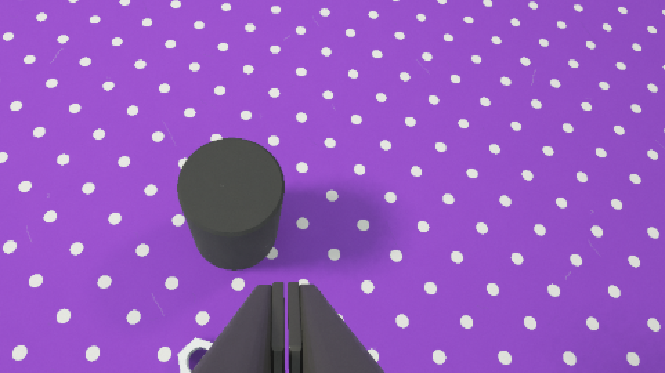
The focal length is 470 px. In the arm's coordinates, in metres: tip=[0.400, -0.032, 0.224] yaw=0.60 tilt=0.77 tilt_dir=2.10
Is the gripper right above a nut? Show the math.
Nut: at (187, 354)
Going straight down, the gripper lands at: (263, 349)
Gap right in the picture ≈ -0.038 m
Gap up in the picture ≈ -0.002 m
Picture right, in the arm's axes = (cos(yaw), sin(yaw)) = (cos(0.60), sin(0.60)) = (0.825, 0.565)
Picture up, in the arm's axes = (-sin(yaw), cos(yaw)) = (-0.565, 0.825)
Move = gap right × picture right + gap up × picture up = -0.038 × (0.825, 0.565) + (-0.002) × (-0.565, 0.825) = (-0.030, -0.023) m
New position = tip + move = (0.400, -0.032) + (-0.030, -0.023) = (0.370, -0.055) m
Distance to move = √((-0.030)² + (-0.023)²) = 0.038 m
Lined up (within 0.02 m)? 0.038 ≥ 0.02, so no
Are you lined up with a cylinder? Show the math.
Cylinder: at (232, 201)
Going straight down, the gripper lands at: (263, 349)
Gap right in the picture ≈ -0.016 m
Gap up in the picture ≈ 0.057 m
Picture right, in the arm's axes = (cos(yaw), sin(yaw)) = (cos(0.60), sin(0.60)) = (0.825, 0.565)
Picture up, in the arm's axes = (-sin(yaw), cos(yaw)) = (-0.565, 0.825)
Move = gap right × picture right + gap up × picture up = -0.016 × (0.825, 0.565) + 0.057 × (-0.565, 0.825) = (-0.045, 0.038) m
New position = tip + move = (0.400, -0.032) + (-0.045, 0.038) = (0.355, 0.006) m
Distance to move = √((-0.045)² + 0.038²) = 0.059 m
Lined up (within 0.02 m)? 0.059 ≥ 0.02, so no
